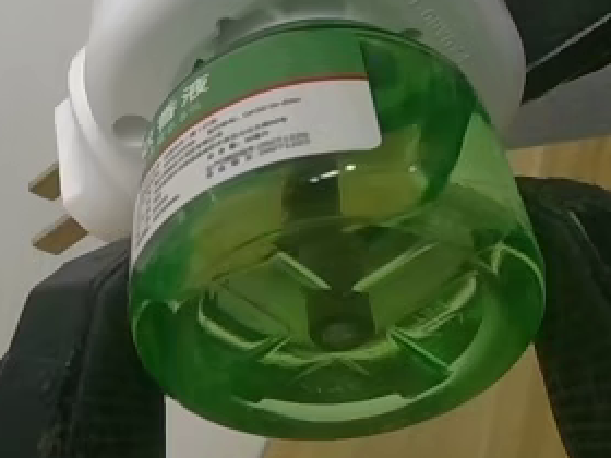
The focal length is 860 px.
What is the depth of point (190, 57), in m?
0.097
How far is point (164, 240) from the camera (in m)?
0.077
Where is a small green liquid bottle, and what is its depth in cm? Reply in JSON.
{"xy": [339, 280], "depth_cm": 8.0}
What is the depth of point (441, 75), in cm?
8.7
